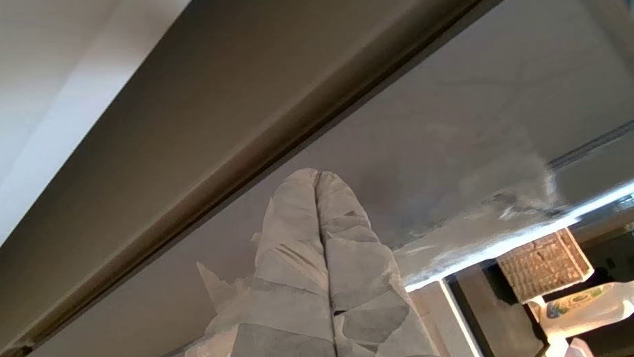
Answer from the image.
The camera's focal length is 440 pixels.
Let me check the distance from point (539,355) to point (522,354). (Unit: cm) 7.8 centimeters.
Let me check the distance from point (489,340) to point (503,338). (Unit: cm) 6.3 centimeters.
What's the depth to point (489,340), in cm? 72.7 centimeters.
